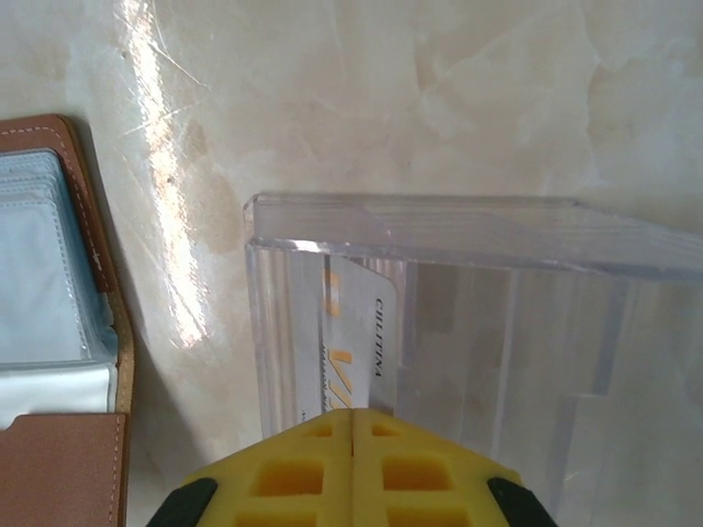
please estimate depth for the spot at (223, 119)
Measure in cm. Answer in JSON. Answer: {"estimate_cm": 13}
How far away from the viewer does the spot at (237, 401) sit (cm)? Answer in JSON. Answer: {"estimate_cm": 15}
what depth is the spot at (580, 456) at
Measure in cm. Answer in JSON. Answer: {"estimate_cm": 14}
